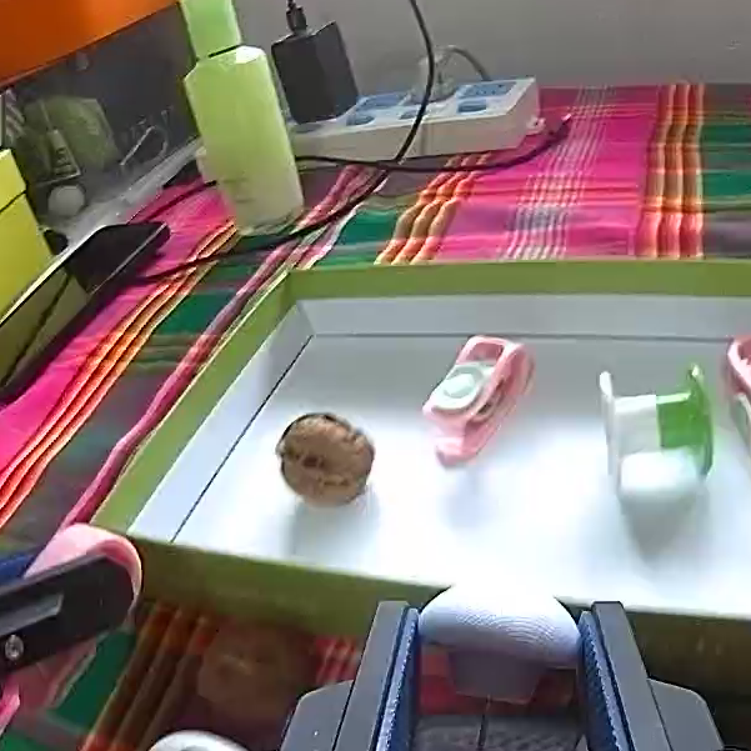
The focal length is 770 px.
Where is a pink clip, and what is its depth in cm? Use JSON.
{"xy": [485, 381], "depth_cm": 25.5}
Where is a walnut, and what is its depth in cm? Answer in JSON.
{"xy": [325, 455], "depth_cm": 24.2}
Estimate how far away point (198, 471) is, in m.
0.27
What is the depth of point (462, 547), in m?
0.23
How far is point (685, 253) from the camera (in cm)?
33.3
